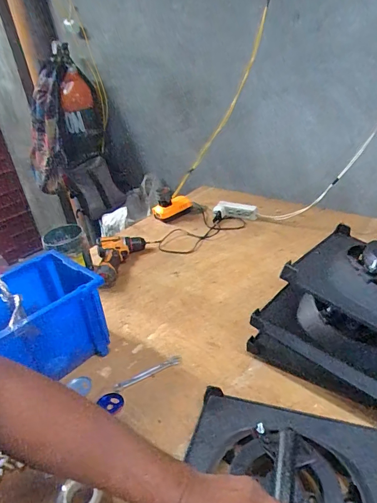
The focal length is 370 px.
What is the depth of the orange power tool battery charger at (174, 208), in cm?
133.1
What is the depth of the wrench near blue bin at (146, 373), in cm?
71.8
